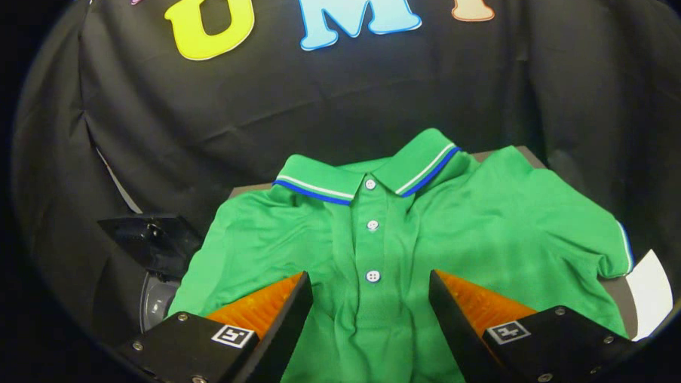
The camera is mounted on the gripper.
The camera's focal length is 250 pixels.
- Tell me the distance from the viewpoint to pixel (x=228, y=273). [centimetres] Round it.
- About 19 cm.
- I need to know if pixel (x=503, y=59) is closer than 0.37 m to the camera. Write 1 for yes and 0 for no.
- 0
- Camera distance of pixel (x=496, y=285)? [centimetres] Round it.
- About 13 cm.
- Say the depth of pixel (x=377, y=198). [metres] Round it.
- About 0.21 m.
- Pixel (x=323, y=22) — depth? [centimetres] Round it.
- About 53 cm.
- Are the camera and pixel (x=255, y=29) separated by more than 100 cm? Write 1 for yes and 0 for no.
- 0
